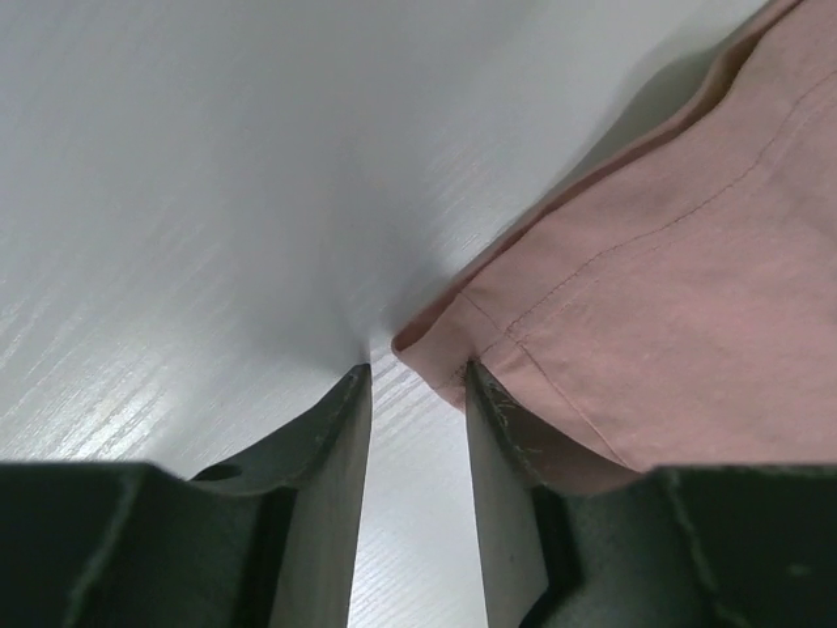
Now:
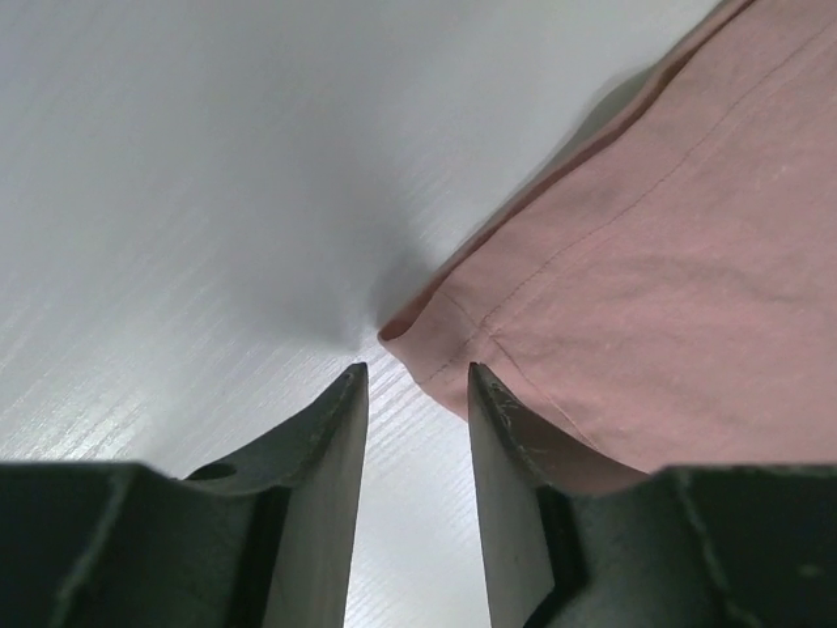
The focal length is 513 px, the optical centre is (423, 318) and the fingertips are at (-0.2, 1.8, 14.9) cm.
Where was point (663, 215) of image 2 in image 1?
[729, 224]
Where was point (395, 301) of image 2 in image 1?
[411, 308]
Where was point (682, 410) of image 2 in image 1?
[722, 426]
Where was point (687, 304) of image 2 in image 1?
[742, 318]
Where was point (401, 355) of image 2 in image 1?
[417, 363]
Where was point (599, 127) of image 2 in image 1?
[657, 122]
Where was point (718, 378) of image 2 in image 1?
[766, 395]
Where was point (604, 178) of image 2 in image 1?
[659, 179]
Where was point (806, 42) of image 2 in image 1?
out of view
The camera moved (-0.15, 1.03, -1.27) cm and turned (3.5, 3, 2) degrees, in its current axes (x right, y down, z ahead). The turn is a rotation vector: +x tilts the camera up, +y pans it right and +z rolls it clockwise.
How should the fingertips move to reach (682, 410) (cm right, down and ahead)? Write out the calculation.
Match in image 1: (722, 426)
Lens distortion: small
Corrected for the turn = (722, 426) rotated by (-3.5, -3, -2) degrees = (695, 446)
Disparity in y = 446 - 410 = 36 px
Pixels from centre = 446 - 318 = 128 px
Depth = (focal length * move down - pixels from centre * move ahead) / disparity = (513 * 1.03 - 128 * (-1.27)) / 36 = (528.39 - (-162.56)) / 36 = 690.95 / 36 = 19.2 cm
Right of the camera = (x - centre x) * depth / focal length = (682 - 423) * 19.2 / 513 = 9.7 cm
Down from the camera = (y - centre y) * depth / focal length = (410 - 318) * 19.2 / 513 = 3.4 cm
From the fingertips = (right, down, depth) - fingertips = (9.7, 3.4, 19.2) - (-0.2, 1.8, 14.9) = (9.9, 1.6, 4.3) cm
If I closed now, would that point be between the fingertips? no
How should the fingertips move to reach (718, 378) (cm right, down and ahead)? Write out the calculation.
Match in image 1: (766, 395)
Lens distortion: small
Corrected for the turn = (766, 395) rotated by (-3.5, -3, -2) degrees = (735, 413)
Disparity in y = 413 - 378 = 35 px
Pixels from centre = 413 - 318 = 95 px
Depth = (focal length * move down - pixels from centre * move ahead) / disparity = (513 * 1.03 - 95 * (-1.27)) / 35 = (528.39 - (-120.65)) / 35 = 649.04 / 35 = 18.5 cm
Right of the camera ~ 10.8 cm
Down from the camera ~ 2.2 cm
From the fingertips = (right, down, depth) - fingertips = (10.8, 2.2, 18.5) - (-0.2, 1.8, 14.9) = (11.0, 0.4, 3.6) cm
If I closed now, would that point be between the fingertips? no
